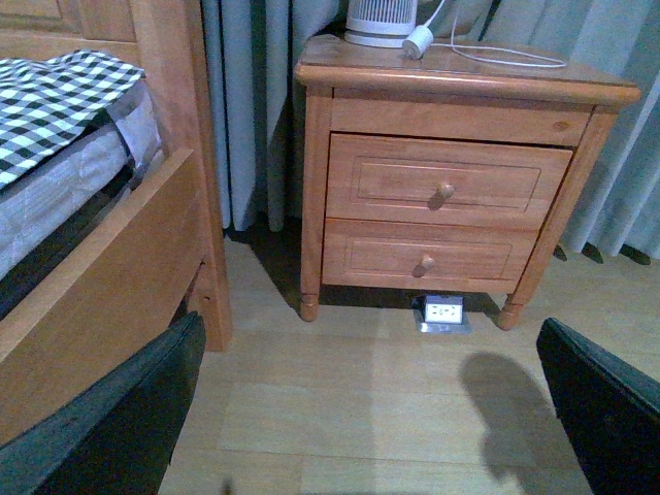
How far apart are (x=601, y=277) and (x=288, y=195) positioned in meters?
0.804

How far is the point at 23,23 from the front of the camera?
1.507ft

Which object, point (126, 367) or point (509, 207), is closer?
point (126, 367)

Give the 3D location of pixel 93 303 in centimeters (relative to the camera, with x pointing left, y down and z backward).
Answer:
(18.6, 4.0, -32.2)

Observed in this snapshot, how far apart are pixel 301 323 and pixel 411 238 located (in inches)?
11.77

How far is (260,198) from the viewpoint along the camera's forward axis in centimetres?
104.7

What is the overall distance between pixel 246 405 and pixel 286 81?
61.4 centimetres

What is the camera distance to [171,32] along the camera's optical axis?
445mm

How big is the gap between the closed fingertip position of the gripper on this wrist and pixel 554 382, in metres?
0.043

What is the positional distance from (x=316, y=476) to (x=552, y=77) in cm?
65.4

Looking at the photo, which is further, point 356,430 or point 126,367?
point 356,430

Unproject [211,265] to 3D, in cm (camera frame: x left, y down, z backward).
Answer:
(18.5, 1.9, -64.8)

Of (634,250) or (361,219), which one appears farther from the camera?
(634,250)

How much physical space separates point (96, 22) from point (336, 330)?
629 millimetres

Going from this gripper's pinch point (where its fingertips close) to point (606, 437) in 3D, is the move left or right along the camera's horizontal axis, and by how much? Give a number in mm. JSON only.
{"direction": "right", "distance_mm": 43}

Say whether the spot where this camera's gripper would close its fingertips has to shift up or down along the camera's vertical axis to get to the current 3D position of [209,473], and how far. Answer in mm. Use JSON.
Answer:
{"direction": "down", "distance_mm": 299}

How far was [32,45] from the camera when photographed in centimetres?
46.5

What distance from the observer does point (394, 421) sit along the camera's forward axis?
0.672 m

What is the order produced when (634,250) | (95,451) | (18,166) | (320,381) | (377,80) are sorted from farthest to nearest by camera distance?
1. (634,250)
2. (320,381)
3. (377,80)
4. (18,166)
5. (95,451)

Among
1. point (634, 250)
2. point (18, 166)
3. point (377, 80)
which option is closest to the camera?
point (18, 166)

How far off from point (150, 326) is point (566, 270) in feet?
3.237

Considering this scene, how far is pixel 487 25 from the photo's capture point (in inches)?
32.13

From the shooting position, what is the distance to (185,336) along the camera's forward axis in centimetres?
8.9

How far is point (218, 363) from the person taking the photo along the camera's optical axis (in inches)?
29.80

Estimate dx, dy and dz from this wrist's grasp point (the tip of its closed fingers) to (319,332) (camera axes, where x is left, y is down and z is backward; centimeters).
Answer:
(3.1, 14.1, -73.1)

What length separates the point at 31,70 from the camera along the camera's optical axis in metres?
0.401

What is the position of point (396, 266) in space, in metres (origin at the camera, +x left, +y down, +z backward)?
(-0.120, 0.024, -0.743)
